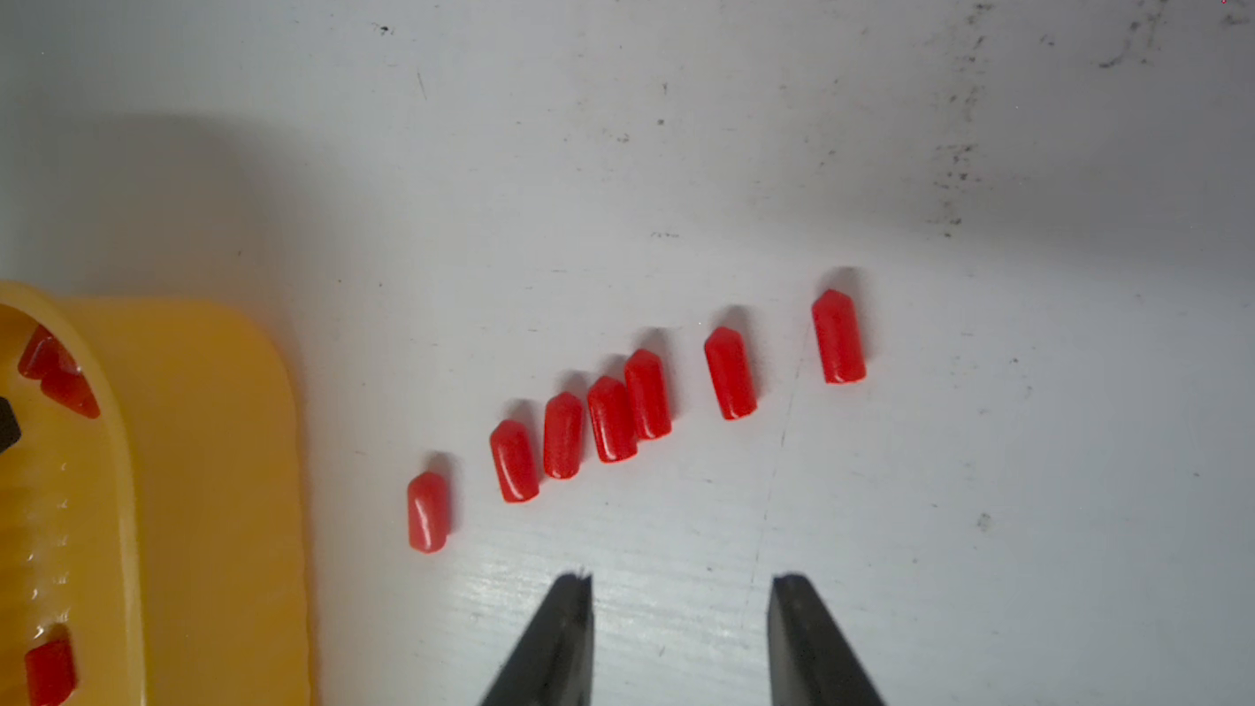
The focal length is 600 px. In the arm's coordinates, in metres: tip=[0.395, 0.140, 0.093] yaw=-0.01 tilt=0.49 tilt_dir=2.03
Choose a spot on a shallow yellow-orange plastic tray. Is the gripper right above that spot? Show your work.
Shallow yellow-orange plastic tray: pixel (126, 532)
Spot straight below the gripper: (737, 440)
Gap right in the image ~ -0.147 m
Gap up in the image ~ -0.014 m
Image right, in the arm's axes = (cos(yaw), sin(yaw)) = (cos(-0.01), sin(-0.01)) = (1.000, -0.010)
Image up, in the arm's axes = (-sin(yaw), cos(yaw)) = (0.010, 1.000)
Move = gap right * image right + gap up * image up = -0.147 * (1.000, -0.010) + (-0.014) * (0.010, 1.000) = (-0.147, -0.013) m
New position = tip + move = (0.395, 0.140) + (-0.147, -0.013) = (0.248, 0.127) m
Length of the move = sqrt((-0.147)**2 + (-0.013)**2) = 0.148 m
Lined up (within 0.02 m)? 0.148 >= 0.02, so no
